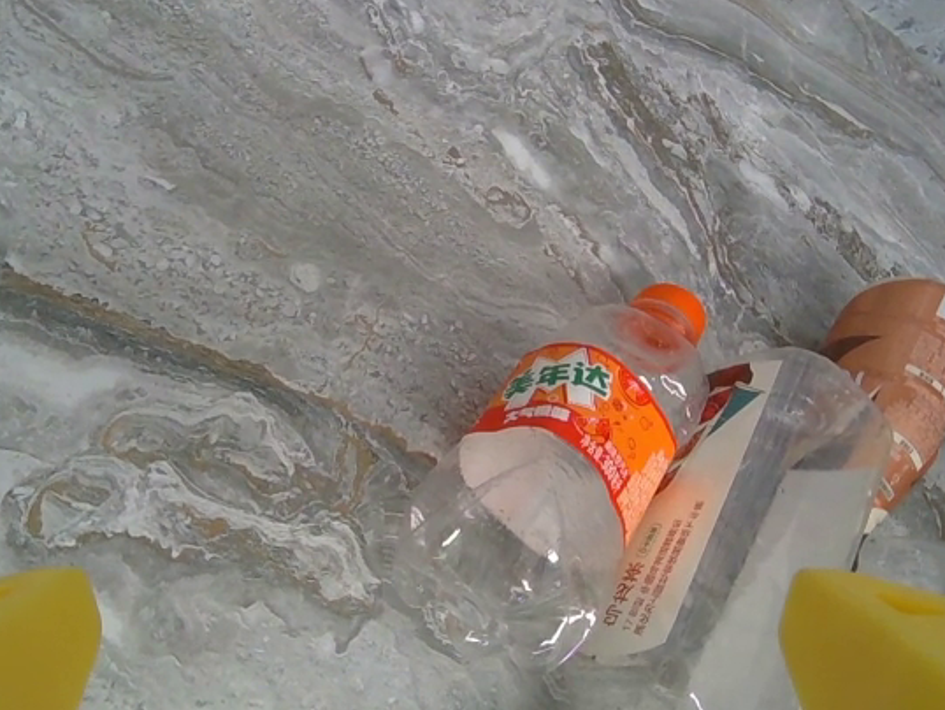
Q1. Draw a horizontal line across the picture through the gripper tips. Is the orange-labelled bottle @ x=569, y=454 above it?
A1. yes

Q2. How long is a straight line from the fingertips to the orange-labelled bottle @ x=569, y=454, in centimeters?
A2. 10.2

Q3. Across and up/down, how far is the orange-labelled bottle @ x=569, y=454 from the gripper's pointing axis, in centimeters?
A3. 3.6 right, then 3.5 down

